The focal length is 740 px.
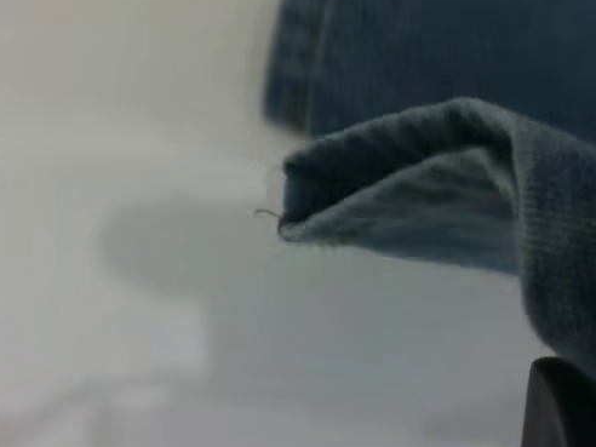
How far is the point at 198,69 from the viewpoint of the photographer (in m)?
0.255

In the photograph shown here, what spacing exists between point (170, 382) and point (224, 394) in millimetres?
18

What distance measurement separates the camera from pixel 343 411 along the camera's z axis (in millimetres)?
234

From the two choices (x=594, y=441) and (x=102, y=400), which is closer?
(x=594, y=441)

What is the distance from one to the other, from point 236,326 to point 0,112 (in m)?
0.109

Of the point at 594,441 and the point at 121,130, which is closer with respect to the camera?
the point at 594,441

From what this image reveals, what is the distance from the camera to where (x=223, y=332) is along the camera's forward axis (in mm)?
240

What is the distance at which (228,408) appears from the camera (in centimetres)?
23.7

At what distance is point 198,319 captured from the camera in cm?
24.1

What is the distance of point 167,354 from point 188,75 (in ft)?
0.308

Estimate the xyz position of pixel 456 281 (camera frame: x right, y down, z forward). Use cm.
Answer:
(5.1, 1.9, 23.8)

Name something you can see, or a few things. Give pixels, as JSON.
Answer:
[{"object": "folded hem", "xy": [425, 176]}]

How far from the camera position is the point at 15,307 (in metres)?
0.246

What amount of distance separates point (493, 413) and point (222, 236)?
10.3 cm

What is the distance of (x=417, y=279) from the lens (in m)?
0.239

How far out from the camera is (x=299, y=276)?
0.791 feet

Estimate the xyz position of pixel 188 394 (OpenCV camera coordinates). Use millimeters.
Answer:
(-35, 55, 238)
